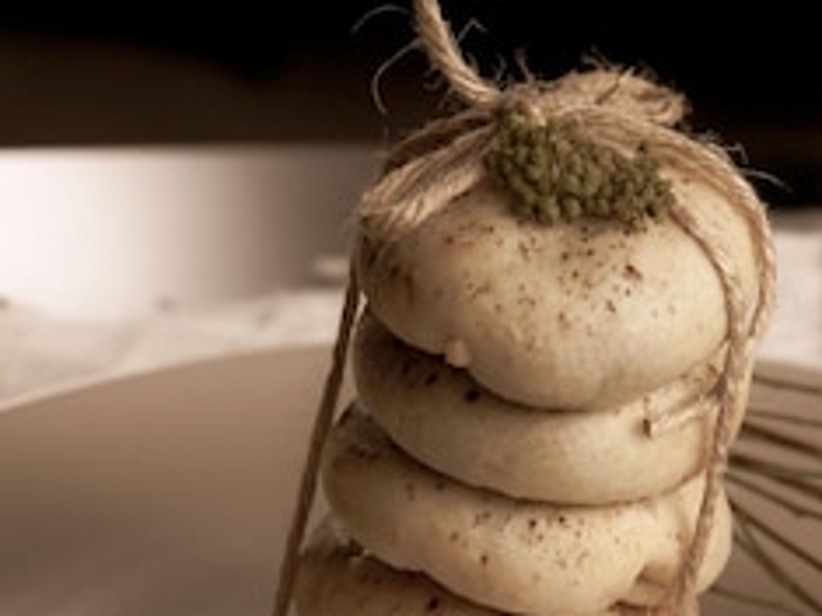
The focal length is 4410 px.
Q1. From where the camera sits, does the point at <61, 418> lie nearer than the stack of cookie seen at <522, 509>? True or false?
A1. False.

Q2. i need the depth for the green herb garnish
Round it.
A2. About 0.66 metres.

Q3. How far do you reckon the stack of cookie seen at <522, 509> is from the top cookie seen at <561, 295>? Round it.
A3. About 0.04 metres.

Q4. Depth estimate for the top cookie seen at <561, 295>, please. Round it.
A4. About 0.66 metres.

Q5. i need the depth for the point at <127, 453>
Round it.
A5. About 0.81 metres.

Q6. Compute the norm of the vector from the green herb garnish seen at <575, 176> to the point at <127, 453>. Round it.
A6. About 0.17 metres.

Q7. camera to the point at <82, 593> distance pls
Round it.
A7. About 0.76 metres.

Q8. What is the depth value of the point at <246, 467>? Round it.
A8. About 0.81 metres.

